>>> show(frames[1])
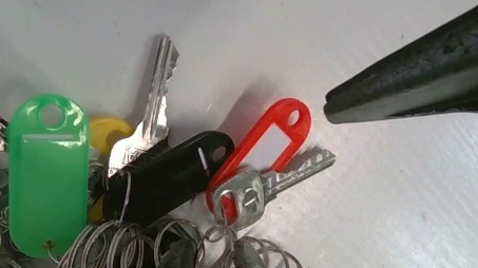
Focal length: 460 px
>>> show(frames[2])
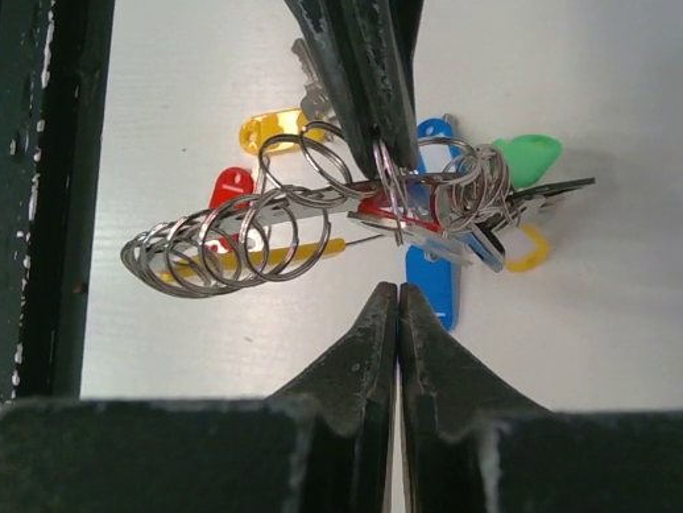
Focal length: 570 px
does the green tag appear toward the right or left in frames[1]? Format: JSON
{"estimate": "left"}
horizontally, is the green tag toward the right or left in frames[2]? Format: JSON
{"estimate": "right"}
